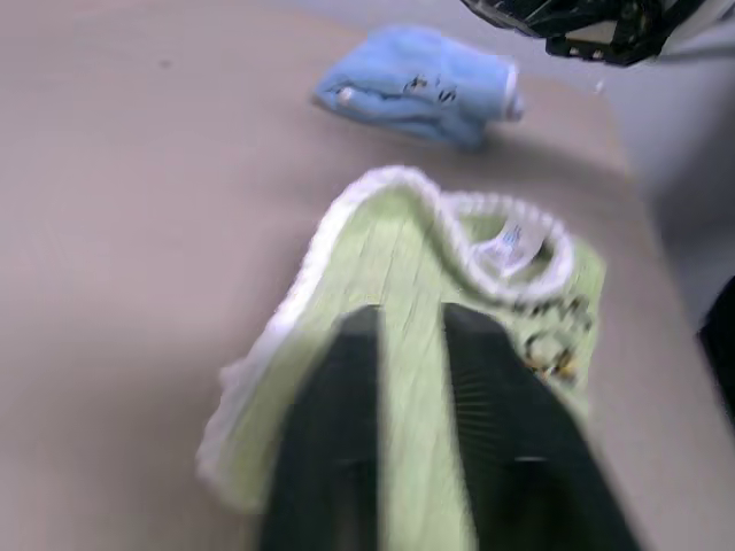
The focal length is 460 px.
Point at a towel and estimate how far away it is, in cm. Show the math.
Location: (411, 80)
Opposite edges: (341, 60), (522, 109)
Span in pixels = sqrt((522 - 341)^2 + (109 - 60)^2) = 188 px
Physical span: about 15.9 cm
Depth = focal length * physical span / span in pixels = 460 * 15.9 / 188 = 38.9 cm
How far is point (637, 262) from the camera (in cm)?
30.2
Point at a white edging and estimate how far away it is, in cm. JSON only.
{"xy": [409, 180], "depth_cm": 19.3}
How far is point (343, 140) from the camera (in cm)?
35.6
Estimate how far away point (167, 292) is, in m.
0.218
